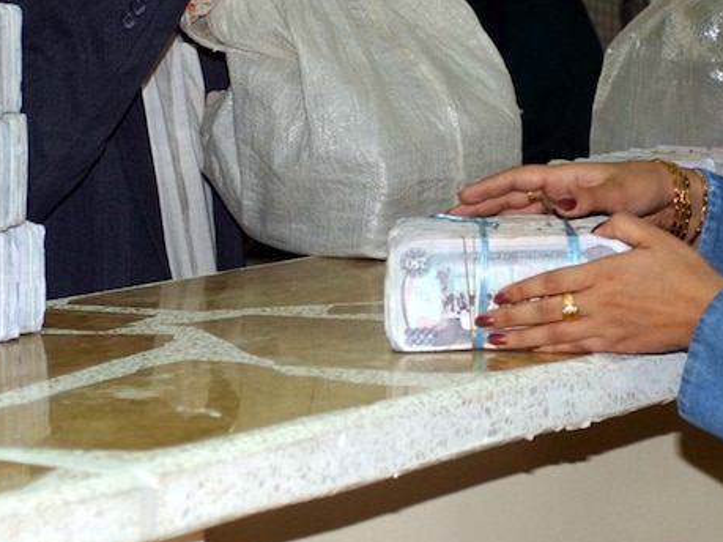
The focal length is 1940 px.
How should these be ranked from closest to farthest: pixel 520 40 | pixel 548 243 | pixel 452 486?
pixel 548 243 → pixel 452 486 → pixel 520 40

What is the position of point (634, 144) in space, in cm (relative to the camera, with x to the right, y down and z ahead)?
(40, -19, 287)

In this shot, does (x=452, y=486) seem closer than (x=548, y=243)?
No

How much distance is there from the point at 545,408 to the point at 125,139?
39.8 inches

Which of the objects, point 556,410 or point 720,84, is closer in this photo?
point 556,410

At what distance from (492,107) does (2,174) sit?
2.73 feet

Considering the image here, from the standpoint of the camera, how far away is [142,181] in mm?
2640

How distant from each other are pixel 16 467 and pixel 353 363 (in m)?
0.47

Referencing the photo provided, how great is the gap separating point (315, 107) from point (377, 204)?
14 cm

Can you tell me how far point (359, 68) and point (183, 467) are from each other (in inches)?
42.5

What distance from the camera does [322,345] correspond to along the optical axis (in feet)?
6.34

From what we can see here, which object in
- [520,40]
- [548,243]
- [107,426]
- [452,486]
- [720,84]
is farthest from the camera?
[520,40]

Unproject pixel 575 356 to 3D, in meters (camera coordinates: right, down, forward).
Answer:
(0.21, 0.08, 1.87)

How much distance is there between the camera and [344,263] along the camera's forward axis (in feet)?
8.25

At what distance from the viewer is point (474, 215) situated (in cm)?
213

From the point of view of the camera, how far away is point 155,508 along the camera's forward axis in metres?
1.44

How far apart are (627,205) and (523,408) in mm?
411

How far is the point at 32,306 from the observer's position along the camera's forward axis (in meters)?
1.99

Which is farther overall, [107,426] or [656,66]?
[656,66]

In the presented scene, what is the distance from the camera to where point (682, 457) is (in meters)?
2.59

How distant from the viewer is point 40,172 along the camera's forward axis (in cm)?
233

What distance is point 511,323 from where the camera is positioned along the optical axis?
186cm

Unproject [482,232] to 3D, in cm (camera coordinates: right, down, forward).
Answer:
(12, -4, 190)
